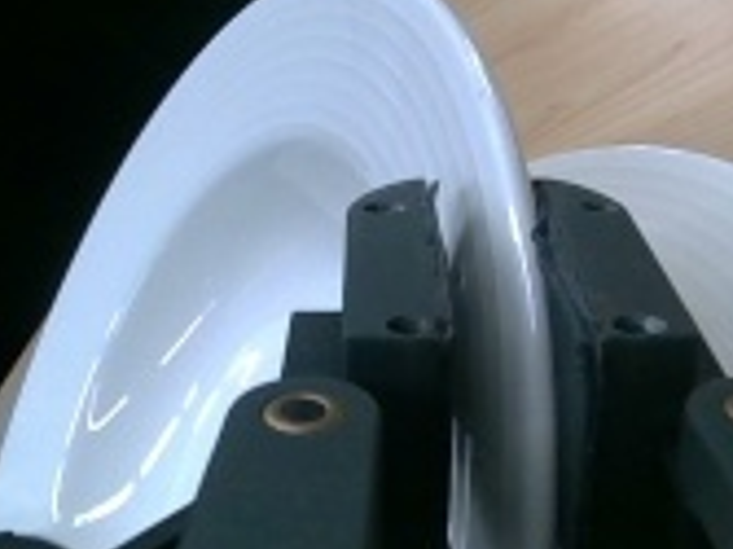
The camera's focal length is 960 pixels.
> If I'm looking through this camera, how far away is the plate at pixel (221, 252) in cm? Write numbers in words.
twenty-two centimetres
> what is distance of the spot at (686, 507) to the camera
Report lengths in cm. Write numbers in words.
seven centimetres
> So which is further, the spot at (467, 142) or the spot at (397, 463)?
the spot at (467, 142)
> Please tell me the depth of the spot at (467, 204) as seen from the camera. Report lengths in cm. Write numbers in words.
eleven centimetres
